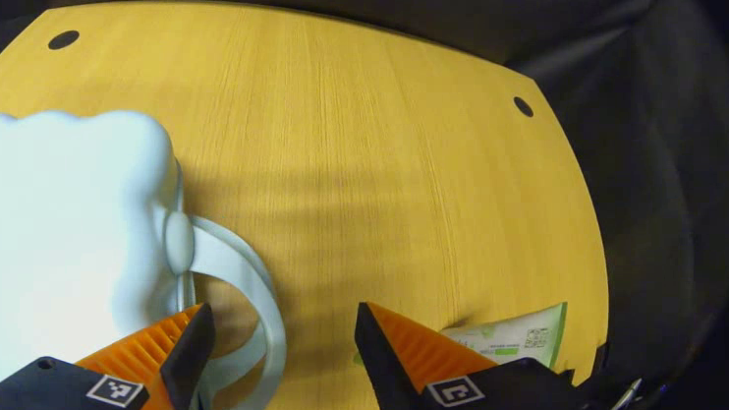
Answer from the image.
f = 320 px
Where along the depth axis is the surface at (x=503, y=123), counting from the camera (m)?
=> 0.463 metres
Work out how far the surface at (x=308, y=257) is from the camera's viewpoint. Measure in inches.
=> 10.0 inches
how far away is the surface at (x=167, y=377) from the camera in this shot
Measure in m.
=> 0.076 metres
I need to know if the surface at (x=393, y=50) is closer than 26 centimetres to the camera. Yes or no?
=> no
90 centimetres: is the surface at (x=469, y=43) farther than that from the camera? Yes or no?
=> no
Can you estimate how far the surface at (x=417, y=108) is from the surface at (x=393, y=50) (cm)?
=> 13.7 centimetres
